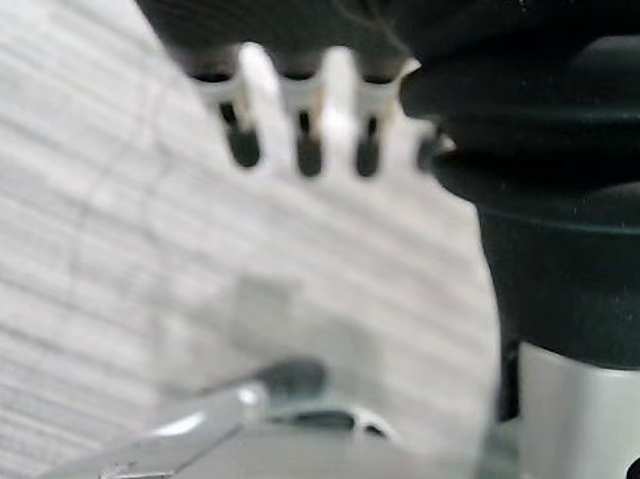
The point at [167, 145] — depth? Depth: 55.1 centimeters.
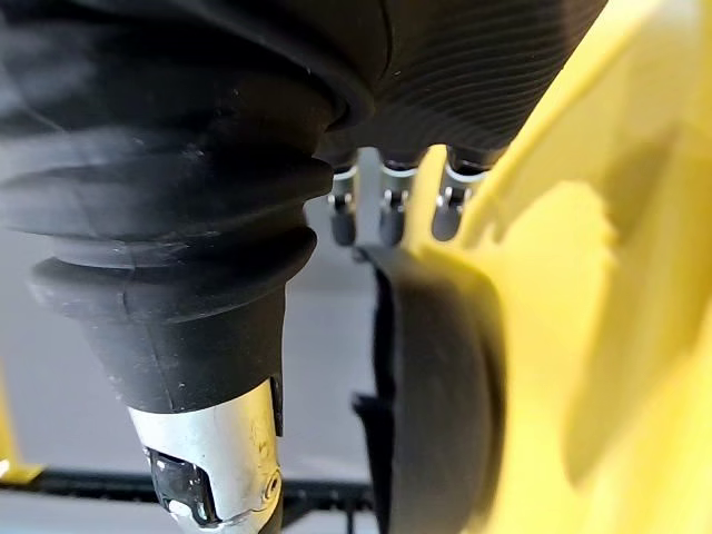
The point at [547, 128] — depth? Depth: 17.6 centimeters.
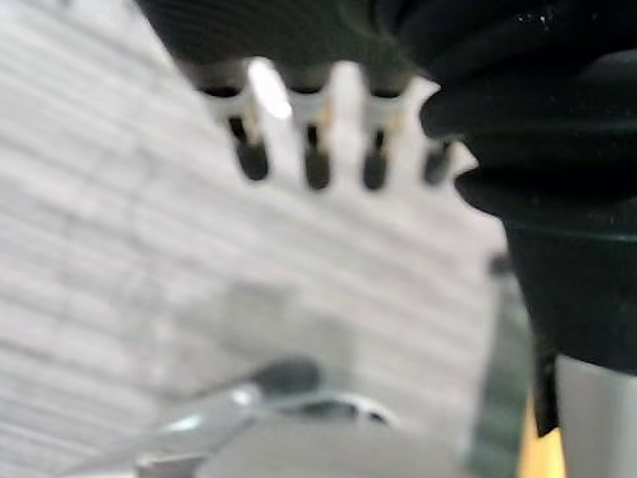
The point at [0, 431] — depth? Depth: 41.0 centimeters.
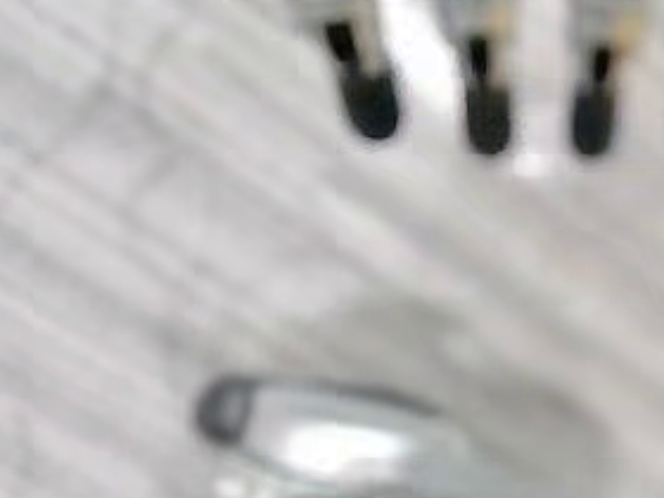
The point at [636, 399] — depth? Depth: 57.8 centimeters.
